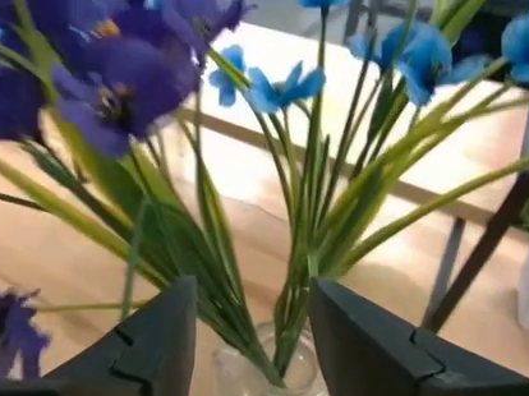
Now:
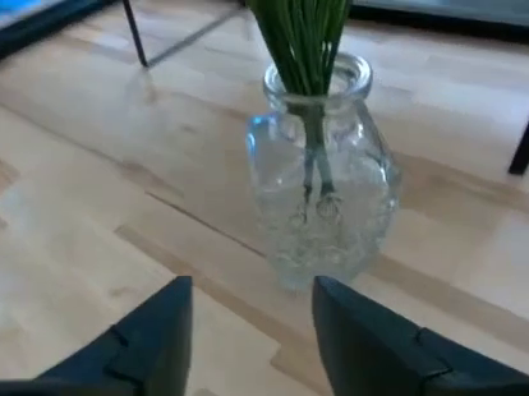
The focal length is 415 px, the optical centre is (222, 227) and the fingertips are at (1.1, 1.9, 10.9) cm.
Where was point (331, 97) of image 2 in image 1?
[293, 381]
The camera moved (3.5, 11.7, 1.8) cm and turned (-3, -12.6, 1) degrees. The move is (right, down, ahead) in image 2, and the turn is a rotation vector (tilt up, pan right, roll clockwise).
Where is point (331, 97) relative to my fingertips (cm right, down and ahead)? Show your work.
In image 1: (293, 381)
Lens distortion: small
With the camera's turn undone = (293, 381) rotated by (3, 12.6, -1) degrees = (393, 364)
Shift in y = 364 - 97 = 267 px
Pixels from centre = 364 - 227 = 137 px
Depth = (focal length * move down - pixels from centre * move ahead) / shift = (415 * 11.7 - 137 * 1.8) / 267 = (4855.5 - 246.6) / 267 = 4608.9 / 267 = 17.3 cm
Right of the camera = (x - centre x) * depth / focal length = (331 - 222) * 17.3 / 415 = 4.5 cm
Down from the camera = (y - centre y) * depth / focal length = (97 - 227) * 17.3 / 415 = -5.4 cm
Offset = (right, down, depth) - fingertips = (4.5, -5.4, 17.3) - (1.1, 1.9, 10.9) = (3.4, -7.3, 6.4) cm
Is that point where the fingertips would close? no
